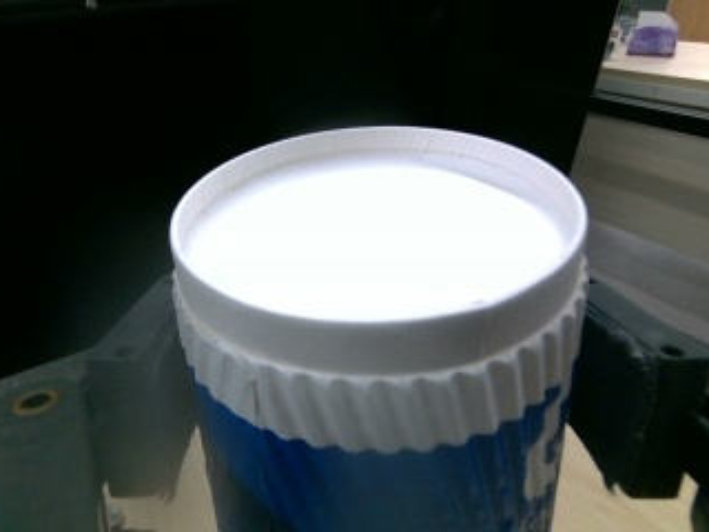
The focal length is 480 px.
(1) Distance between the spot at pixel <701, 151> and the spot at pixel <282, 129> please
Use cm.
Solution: ~115 centimeters
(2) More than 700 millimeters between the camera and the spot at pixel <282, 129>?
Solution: yes
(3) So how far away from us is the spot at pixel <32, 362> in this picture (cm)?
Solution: ~122 centimeters
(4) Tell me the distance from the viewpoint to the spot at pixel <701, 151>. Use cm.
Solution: ~136 centimeters
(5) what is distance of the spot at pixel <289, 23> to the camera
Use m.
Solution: ~1.15 meters
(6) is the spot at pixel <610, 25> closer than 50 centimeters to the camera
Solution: no
